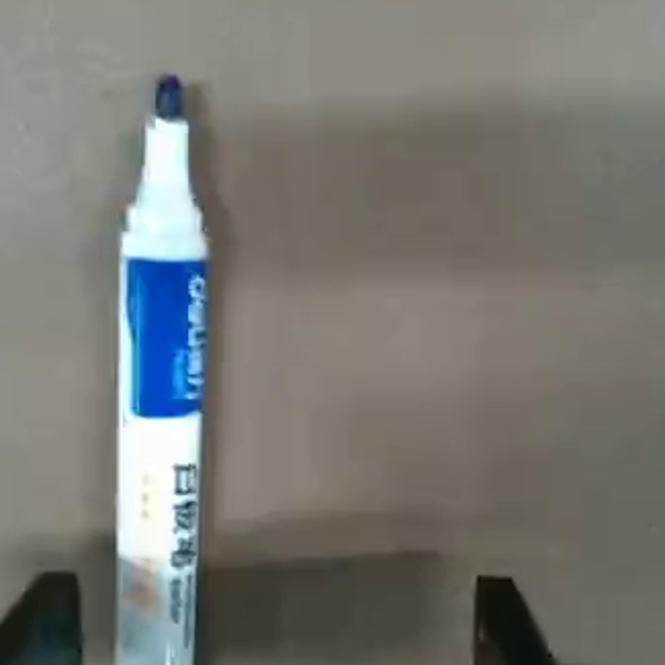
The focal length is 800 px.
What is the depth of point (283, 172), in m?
0.146
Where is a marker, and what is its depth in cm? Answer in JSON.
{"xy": [162, 455], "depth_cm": 14.4}
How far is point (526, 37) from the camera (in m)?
0.142
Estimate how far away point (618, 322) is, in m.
0.153
